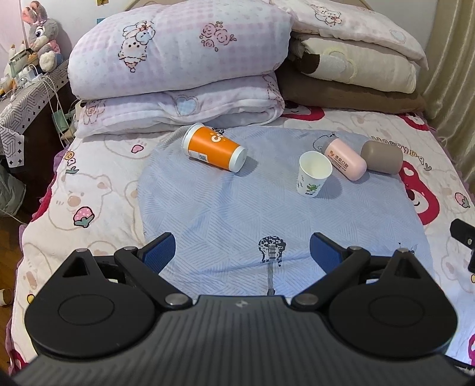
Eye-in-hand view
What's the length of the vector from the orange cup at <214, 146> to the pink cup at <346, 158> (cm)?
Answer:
30.2cm
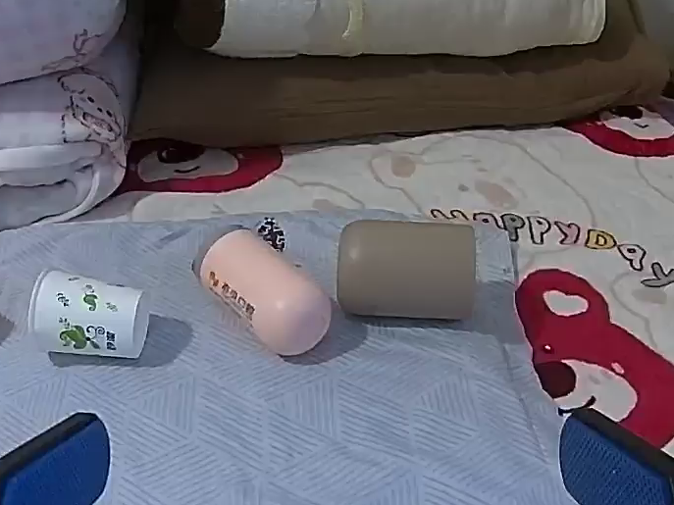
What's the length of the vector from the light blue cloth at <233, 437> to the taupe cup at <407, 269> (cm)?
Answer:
17.9cm
